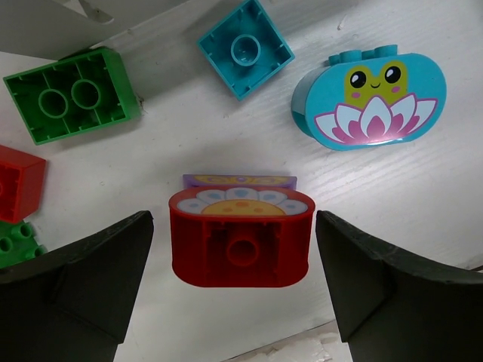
What forward distance along the gripper's axis separates the fingertips from the green brick seen at 78,94? -> roughly 1.4 inches
how far sideways is the green brick seen at 78,94 from the tool tip -> 2.7 inches to the left
